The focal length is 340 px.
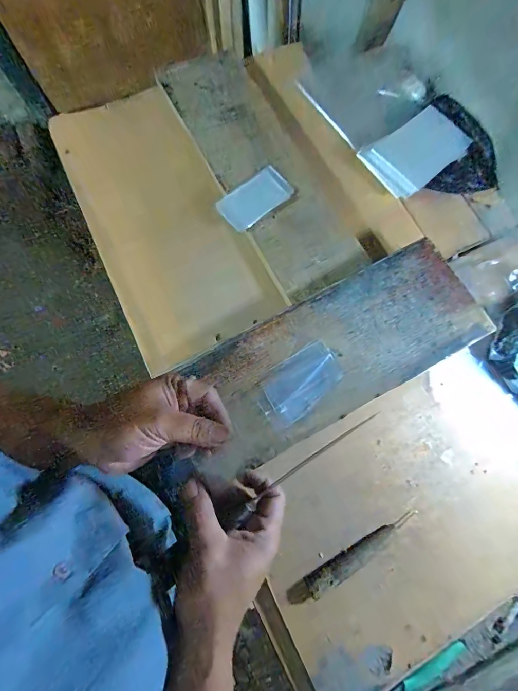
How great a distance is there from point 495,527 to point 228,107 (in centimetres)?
80.3

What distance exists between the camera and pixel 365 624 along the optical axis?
44.8cm

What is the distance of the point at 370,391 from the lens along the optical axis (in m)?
0.484

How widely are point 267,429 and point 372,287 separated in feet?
0.870

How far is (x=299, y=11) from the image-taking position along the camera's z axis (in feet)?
3.314

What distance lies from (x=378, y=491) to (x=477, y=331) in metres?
0.276

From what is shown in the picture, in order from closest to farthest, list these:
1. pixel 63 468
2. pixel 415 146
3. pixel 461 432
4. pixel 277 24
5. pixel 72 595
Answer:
1. pixel 72 595
2. pixel 63 468
3. pixel 461 432
4. pixel 415 146
5. pixel 277 24

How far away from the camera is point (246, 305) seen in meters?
0.546

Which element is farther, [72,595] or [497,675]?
[497,675]

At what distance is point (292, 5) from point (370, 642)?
148.6cm

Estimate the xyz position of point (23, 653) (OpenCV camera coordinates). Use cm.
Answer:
(-13.4, 17.5, 19.3)

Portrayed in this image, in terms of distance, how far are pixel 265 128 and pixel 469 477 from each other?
2.261 feet

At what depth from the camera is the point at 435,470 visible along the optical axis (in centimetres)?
50.6

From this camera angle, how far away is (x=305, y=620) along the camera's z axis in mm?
444

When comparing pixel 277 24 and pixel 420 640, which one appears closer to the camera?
pixel 420 640

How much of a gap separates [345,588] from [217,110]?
797 millimetres

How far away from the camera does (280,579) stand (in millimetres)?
453

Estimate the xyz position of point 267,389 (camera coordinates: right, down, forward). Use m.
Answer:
(0.013, 0.063, 0.480)

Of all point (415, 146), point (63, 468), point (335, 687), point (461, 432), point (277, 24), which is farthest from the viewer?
point (277, 24)

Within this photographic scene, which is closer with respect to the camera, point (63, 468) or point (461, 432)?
point (63, 468)

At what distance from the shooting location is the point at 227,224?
1.839ft

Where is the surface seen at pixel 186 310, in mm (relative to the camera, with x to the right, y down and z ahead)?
(-118, -56, 550)

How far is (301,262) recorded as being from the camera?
558 mm
